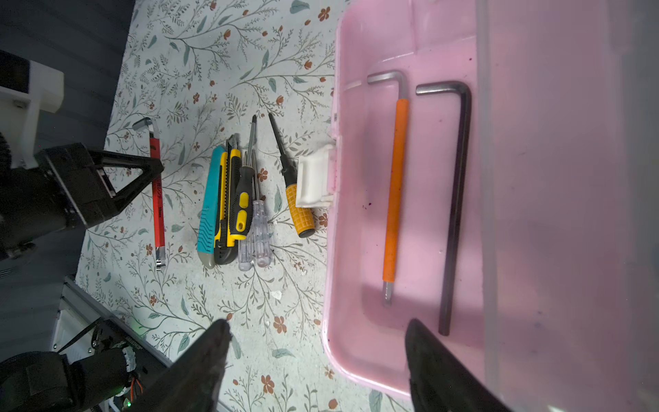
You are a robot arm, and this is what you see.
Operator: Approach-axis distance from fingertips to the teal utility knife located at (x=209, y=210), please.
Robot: Estimated 21.6 cm.
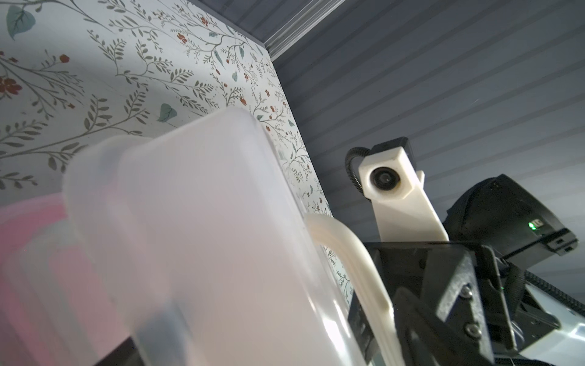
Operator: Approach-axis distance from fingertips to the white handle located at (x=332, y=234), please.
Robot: Estimated 1.8 cm.
